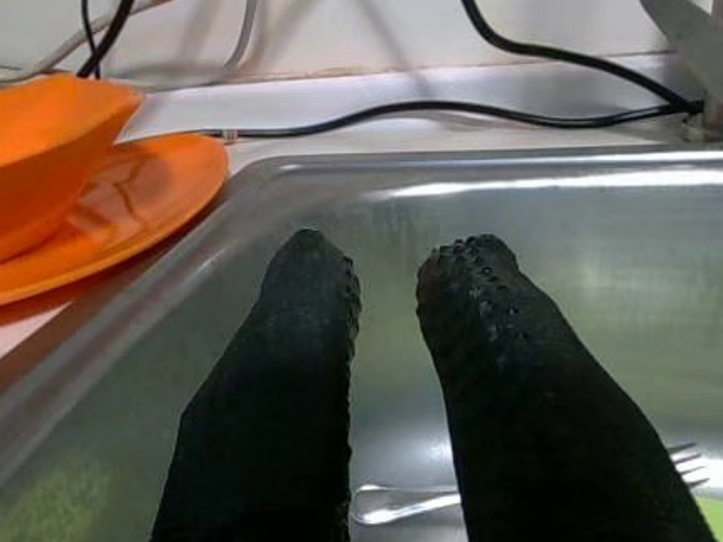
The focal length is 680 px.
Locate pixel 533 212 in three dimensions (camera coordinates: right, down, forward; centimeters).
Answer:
(8.5, -2.9, 33.8)

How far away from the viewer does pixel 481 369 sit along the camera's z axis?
0.258 ft

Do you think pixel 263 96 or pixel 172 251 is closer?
pixel 172 251

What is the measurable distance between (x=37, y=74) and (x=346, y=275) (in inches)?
18.36

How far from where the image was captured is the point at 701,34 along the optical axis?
0.298 metres

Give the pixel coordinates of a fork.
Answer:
[681,458]

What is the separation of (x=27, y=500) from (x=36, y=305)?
0.312ft

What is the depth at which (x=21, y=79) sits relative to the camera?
478 millimetres

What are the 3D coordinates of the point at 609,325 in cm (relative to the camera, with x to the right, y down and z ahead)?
(12.7, 2.8, 35.2)

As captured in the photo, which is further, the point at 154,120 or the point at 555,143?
the point at 154,120

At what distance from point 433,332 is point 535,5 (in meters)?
0.353

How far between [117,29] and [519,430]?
0.386 metres

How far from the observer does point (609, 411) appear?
0.068 metres

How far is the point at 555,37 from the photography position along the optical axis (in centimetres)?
40.2

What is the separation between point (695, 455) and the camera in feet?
1.209

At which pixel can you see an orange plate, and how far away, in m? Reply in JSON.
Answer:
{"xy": [142, 179], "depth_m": 0.378}

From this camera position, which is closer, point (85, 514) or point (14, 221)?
point (85, 514)

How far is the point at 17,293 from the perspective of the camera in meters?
0.238

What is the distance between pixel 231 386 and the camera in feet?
0.233
